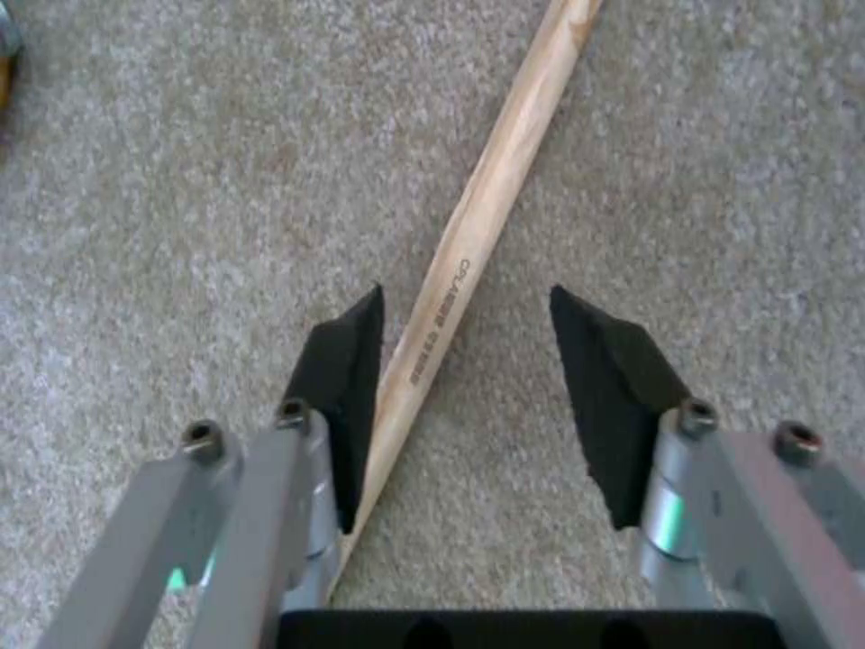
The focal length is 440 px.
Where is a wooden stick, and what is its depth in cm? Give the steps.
Position in the image: (468, 261)
Endpoints: (429, 265), (476, 287)
Size in the image = √((476 − 429)² + (287 − 265)²) = 52 px
Actual size ≈ 1.6 cm
Depth = focal length × actual size / size in the image = 440 × 1.6 / 52 = 13.5 cm
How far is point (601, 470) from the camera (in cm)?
9.9
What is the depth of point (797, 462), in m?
0.072
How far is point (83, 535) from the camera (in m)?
0.192
